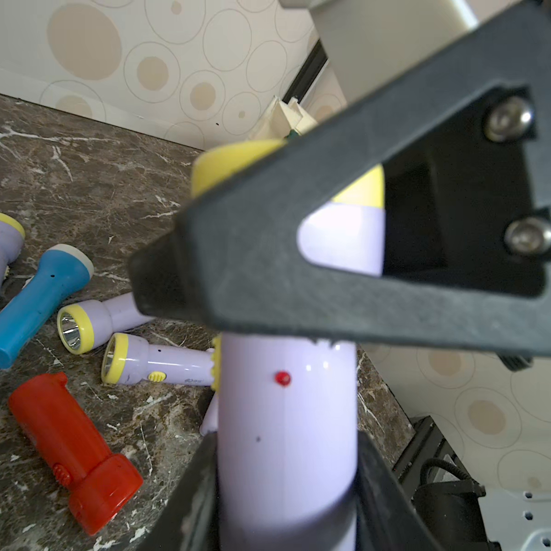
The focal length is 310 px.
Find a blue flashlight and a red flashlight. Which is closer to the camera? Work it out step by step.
Blue flashlight: at (64, 270), depth ≈ 30.8 cm
Red flashlight: at (98, 475), depth ≈ 23.2 cm
Compare the depths: 23.2 < 30.8
Closer to the camera: red flashlight
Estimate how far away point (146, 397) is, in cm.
32.4
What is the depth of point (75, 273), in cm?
31.5
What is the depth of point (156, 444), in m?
0.303
